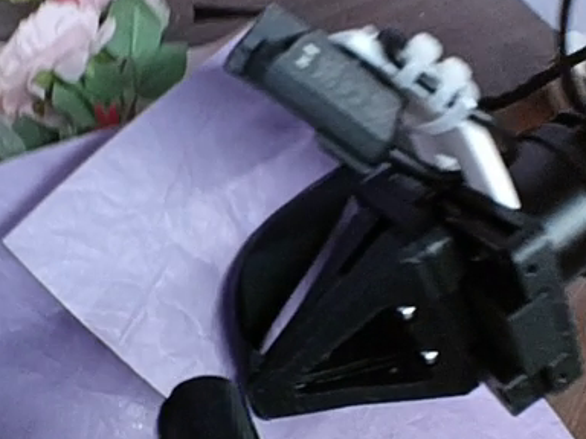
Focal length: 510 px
How far is pixel (539, 323) from pixel (434, 66)?
(1) 16.5 centimeters
(2) 7.9 centimeters
(2)
How far is pixel (135, 98) from pixel (296, 243)?
(1) 29.8 centimeters
(2) 14.7 centimeters
(3) 7.3 centimeters
(4) 60.3 centimeters
(2)
How far is pixel (464, 369) from pixel (292, 333)?
(1) 6.0 centimeters
(2) 11.9 centimeters
(3) 23.8 centimeters
(4) 47.2 centimeters
(1)
Is pixel (296, 243) or pixel (464, 369) the nearer one?
(1) pixel (296, 243)
(2) pixel (464, 369)
(2)
So how far away from us is pixel (539, 323) in this picture?
(1) 8.0 centimeters
(2) 36.9 centimeters
(3) 13.3 centimeters
(4) 22.1 centimeters
(3)
depth of pixel (83, 226)
(1) 5.4 centimeters
(2) 31.5 centimeters
(3) 17.5 centimeters
(4) 9.7 centimeters
(3)
